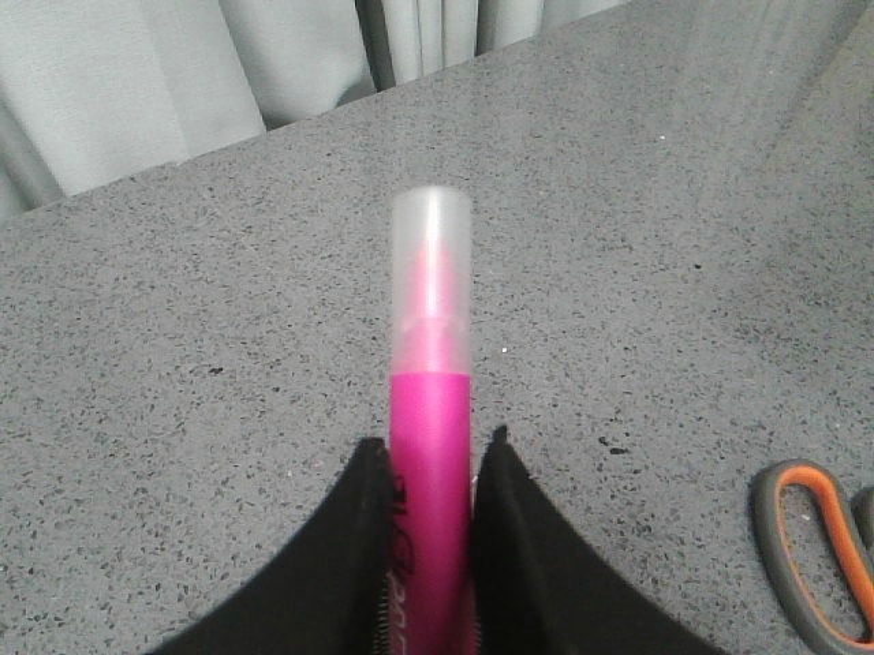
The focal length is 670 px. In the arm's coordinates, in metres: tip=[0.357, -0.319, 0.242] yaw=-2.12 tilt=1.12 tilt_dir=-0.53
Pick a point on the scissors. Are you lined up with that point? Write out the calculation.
Scissors: pixel (851, 528)
Where the gripper would land, going straight down: (435, 491)
Gap right in the image ≈ 0.148 m
Gap up in the image ≈ 0.053 m (as if seen from straight overhead; perspective puts the point's pixel below the landing spot)
Image right, in the arm's axes = (cos(yaw), sin(yaw)) = (cos(-2.12), sin(-2.12)) = (-0.522, -0.853)
Image up, in the arm's axes = (-sin(yaw), cos(yaw)) = (0.853, -0.522)
Move = gap right · image right + gap up · image up = 0.148 · (-0.522, -0.853) + 0.053 · (0.853, -0.522) = (-0.032, -0.154) m
Goal = tip + move = (0.357, -0.319) + (-0.032, -0.154) = (0.325, -0.473) m
Length of the move = √((-0.032)² + (-0.154)²) = 0.157 m
Lined up (within 0.02 m)? 0.157 ≥ 0.02, so no
